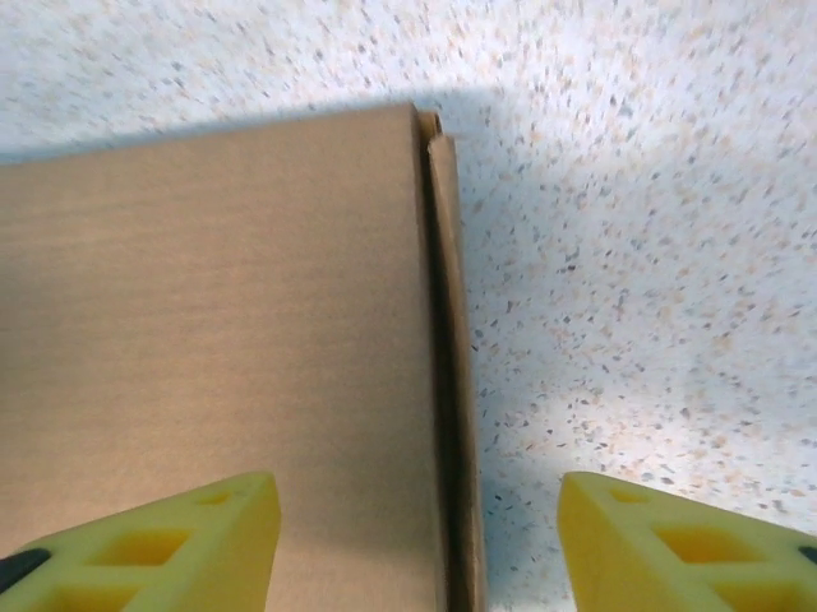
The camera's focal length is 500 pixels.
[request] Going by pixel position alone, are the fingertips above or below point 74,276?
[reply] below
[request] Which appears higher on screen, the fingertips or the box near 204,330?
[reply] the box near 204,330
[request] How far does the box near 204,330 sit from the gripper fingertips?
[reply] about 0.089 m
